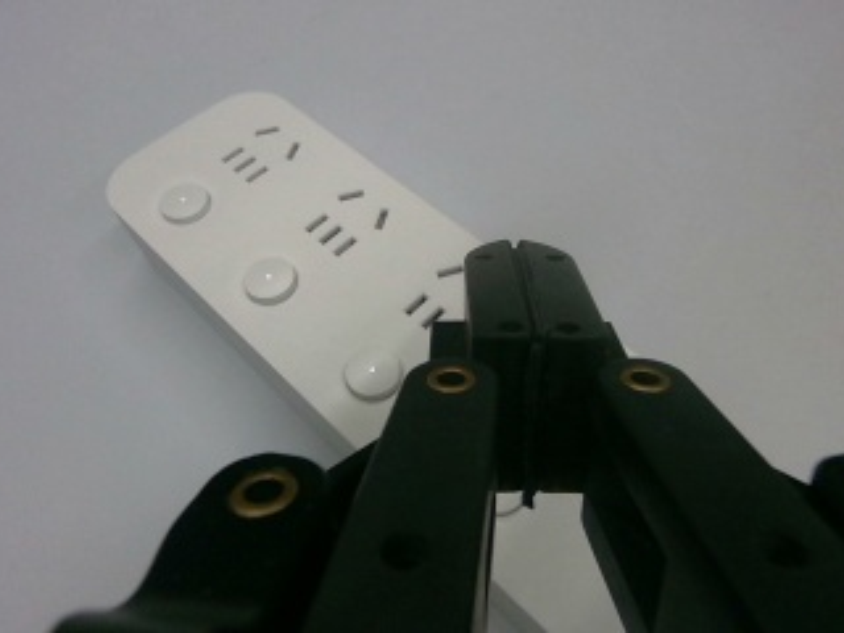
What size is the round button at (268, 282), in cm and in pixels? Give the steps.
True span ≈ 1.5 cm
Edge pixels: (243, 282), (296, 282)
Span in pixels = 296 − 243 = 53 px
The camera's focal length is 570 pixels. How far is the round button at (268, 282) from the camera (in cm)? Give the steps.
Depth = focal length × true span / span in pixels = 570 × 1.5 / 53 = 16.1 cm
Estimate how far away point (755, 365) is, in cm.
18.4
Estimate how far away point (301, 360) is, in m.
0.149
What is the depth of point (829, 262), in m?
0.206
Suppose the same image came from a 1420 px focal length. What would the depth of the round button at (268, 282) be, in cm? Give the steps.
Depth = focal length × true span / span in pixels = 1420 × 1.5 / 53 = 40.2 cm
